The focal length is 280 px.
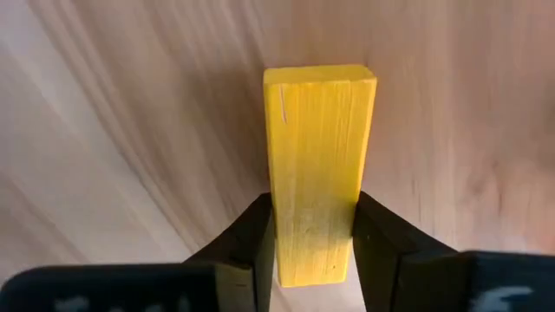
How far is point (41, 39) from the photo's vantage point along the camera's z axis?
0.088m

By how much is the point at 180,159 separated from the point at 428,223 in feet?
0.376

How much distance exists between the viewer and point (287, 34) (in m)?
0.089

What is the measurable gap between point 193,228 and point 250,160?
46mm

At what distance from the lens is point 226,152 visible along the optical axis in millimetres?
111

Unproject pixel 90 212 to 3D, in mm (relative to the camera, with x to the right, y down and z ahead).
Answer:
(-86, 25, 125)

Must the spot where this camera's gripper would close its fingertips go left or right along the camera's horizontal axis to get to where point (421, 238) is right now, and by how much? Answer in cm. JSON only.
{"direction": "right", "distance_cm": 2.4}

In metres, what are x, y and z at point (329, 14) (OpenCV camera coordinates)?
(0.014, -0.044, 0.086)

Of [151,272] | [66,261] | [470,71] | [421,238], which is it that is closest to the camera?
[151,272]

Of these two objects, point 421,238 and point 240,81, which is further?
point 240,81

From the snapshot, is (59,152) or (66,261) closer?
(59,152)

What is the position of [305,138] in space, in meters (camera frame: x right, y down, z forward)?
(0.007, -0.005, 0.083)

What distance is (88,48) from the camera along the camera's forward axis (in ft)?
0.295

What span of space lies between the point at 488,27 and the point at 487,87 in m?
0.021

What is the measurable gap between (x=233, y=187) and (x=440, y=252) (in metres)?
0.080

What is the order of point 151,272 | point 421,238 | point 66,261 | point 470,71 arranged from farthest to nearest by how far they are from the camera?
point 66,261 → point 470,71 → point 421,238 → point 151,272

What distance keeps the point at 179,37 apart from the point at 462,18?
0.292ft

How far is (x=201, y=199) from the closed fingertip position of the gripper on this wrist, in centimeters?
4.8

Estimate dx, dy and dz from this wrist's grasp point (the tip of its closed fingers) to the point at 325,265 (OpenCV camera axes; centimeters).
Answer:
(0.6, 2.5, 0.2)

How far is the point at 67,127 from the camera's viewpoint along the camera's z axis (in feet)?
0.341

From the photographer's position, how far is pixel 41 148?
10.8cm

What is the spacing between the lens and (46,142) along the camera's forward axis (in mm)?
107

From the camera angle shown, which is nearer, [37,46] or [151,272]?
[151,272]

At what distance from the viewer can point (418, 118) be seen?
10.4 centimetres

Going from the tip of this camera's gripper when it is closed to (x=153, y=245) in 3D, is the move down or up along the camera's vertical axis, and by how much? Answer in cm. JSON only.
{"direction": "down", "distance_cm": 2.5}

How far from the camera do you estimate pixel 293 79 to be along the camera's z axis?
3.09 inches
